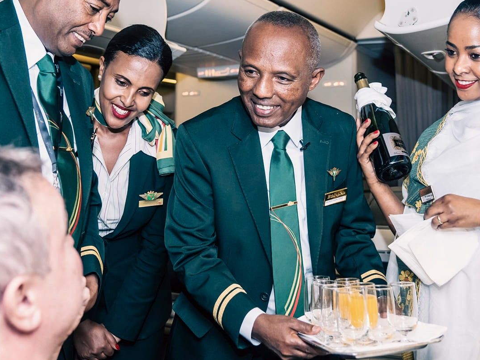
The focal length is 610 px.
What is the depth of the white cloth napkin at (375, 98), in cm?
227.1
